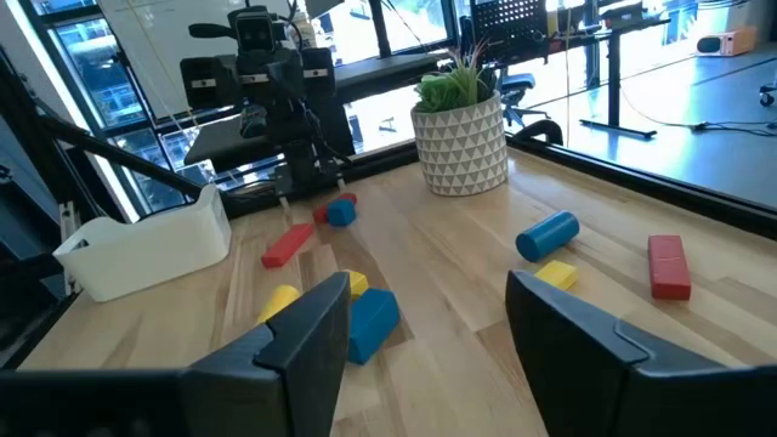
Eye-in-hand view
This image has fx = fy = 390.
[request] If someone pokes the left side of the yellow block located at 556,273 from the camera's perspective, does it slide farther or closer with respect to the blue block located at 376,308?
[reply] farther
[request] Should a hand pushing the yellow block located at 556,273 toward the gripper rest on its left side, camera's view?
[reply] no
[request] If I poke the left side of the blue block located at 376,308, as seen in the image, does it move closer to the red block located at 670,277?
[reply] yes
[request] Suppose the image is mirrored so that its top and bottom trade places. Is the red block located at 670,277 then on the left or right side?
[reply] right
